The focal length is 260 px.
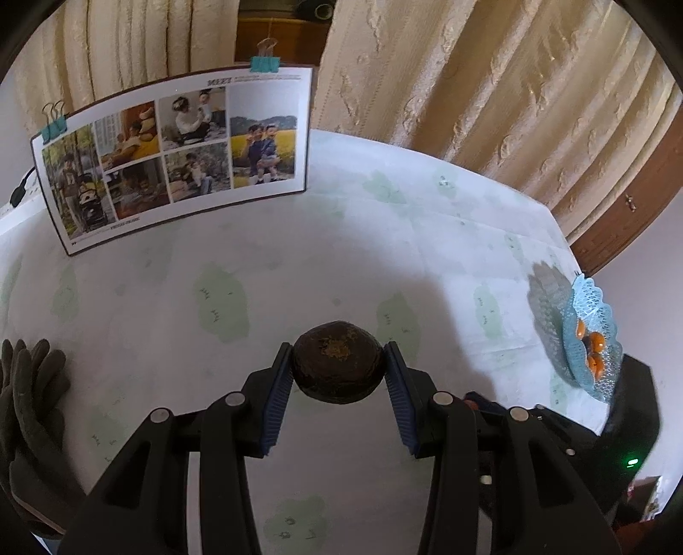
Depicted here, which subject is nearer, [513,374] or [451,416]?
[451,416]

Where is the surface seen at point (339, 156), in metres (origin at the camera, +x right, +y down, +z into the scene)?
(0.000, -0.167, 0.323)

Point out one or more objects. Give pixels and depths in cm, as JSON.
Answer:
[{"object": "dark brown round fruit", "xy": [337, 367], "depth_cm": 10.2}, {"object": "table", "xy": [299, 256], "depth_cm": 24.1}]

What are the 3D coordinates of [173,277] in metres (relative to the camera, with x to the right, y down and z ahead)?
(-0.145, -0.004, 0.199)

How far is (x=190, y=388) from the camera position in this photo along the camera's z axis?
0.161 meters

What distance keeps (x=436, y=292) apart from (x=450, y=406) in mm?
201

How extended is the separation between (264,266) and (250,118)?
0.141 m

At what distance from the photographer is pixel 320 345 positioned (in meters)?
0.110

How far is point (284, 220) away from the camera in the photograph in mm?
257

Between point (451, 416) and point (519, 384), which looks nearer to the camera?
point (451, 416)

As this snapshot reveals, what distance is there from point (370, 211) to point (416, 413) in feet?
0.831

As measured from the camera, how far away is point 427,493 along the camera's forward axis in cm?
15.6

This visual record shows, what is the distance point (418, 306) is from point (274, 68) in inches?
10.40

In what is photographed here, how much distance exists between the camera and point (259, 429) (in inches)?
2.62

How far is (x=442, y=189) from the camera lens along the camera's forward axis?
35.6 cm

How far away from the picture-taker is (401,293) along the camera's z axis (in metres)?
0.248

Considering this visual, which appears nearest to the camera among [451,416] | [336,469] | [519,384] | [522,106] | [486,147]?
[451,416]

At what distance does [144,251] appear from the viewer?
202 mm
